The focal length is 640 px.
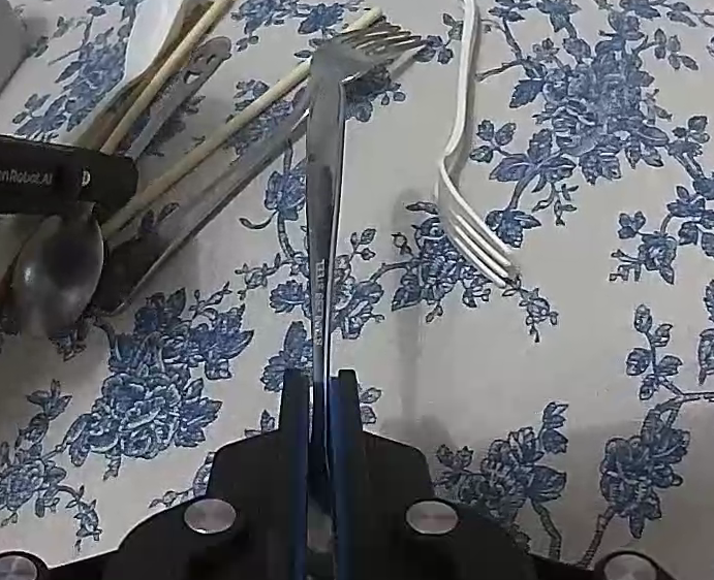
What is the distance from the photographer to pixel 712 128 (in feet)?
0.707

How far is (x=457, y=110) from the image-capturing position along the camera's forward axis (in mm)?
239

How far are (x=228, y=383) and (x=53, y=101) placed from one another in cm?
19.2

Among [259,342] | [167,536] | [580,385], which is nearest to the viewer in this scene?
[167,536]

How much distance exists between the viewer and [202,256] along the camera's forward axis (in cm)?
22.3

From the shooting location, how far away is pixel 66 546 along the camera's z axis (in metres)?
0.176

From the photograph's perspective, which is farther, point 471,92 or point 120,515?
point 471,92

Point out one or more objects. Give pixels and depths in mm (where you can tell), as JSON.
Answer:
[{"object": "white fork", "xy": [460, 156], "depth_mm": 228}, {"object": "metal fork", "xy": [324, 200]}]

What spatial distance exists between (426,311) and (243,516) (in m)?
0.125

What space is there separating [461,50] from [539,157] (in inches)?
2.65

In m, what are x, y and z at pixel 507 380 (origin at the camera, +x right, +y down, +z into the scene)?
(0.044, 0.027, 0.183)

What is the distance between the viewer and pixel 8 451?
0.195 meters

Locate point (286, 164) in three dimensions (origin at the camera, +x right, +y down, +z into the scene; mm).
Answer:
(-27, -48, 239)

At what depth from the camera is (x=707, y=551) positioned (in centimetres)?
14.7

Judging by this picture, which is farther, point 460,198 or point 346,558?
point 460,198

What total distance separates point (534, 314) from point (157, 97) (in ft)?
0.629

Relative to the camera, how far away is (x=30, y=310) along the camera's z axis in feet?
0.713

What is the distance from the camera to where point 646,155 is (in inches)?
8.43
